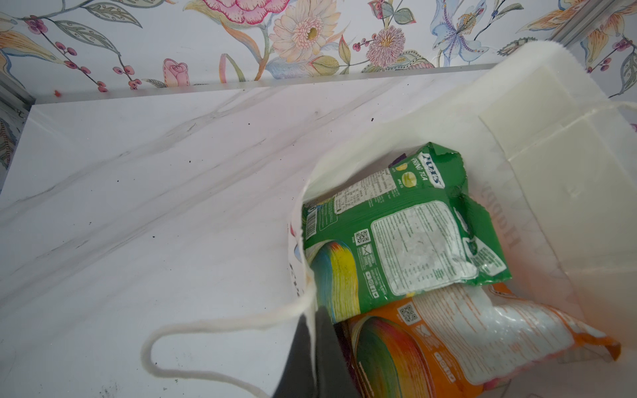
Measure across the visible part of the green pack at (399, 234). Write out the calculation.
Actual size ≈ 10.5 cm
Edges: (382, 170), (415, 293)
Size in pixels = √((415 - 382)² + (293 - 170)²) = 127 px
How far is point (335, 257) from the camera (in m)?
0.180
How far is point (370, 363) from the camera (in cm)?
15.6
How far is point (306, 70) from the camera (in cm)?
50.9
